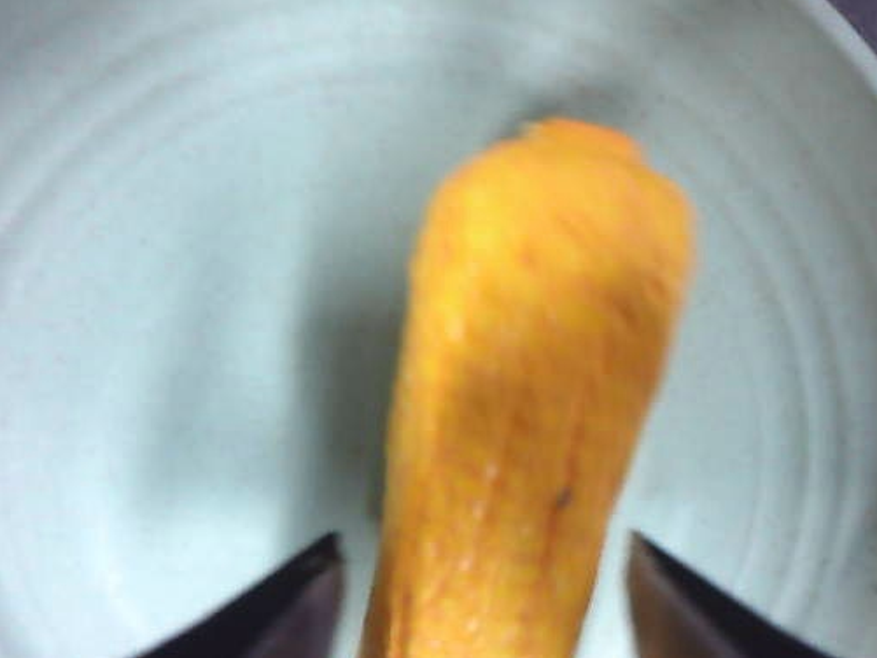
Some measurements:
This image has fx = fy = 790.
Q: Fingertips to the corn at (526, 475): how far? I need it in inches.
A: 1.1 inches
